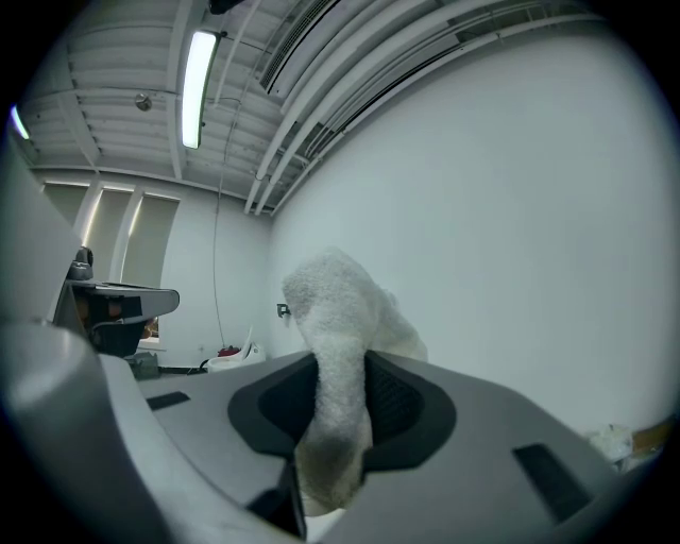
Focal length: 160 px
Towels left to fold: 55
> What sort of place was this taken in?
An indoor room with white walls
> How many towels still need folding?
55 towels
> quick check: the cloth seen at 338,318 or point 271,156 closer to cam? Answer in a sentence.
Comparing the cloth seen at 338,318 and point 271,156, the smaller distance from the camera belongs to the cloth seen at 338,318.
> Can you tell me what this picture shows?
A fisheye view from a grey and black gripper with a fluffy white cloth between its jaws, in a white-walled room with exposed ceiling pipes and a bright light.
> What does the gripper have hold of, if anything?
A fluffy white cloth
